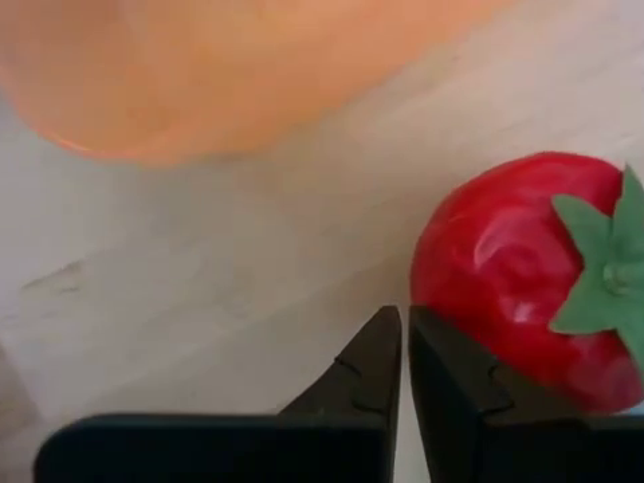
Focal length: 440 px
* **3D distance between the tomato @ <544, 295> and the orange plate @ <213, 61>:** 12 centimeters
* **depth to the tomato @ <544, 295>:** 8 centimeters
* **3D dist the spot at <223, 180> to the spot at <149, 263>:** 4 centimeters
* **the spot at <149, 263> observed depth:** 15 centimeters
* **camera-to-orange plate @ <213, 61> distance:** 14 centimeters
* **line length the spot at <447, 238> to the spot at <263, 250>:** 7 centimeters
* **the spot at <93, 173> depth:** 15 centimeters
